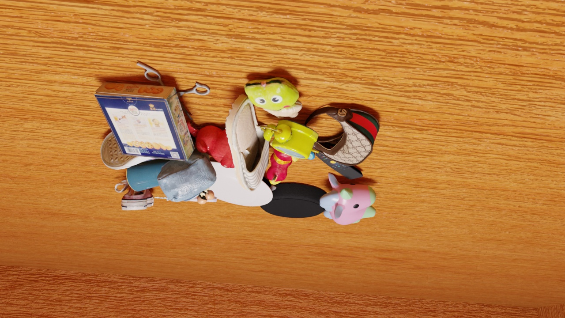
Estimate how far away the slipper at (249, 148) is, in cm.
81.0
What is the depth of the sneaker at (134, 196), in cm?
112.6
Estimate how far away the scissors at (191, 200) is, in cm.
114.9
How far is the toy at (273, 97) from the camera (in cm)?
71.0
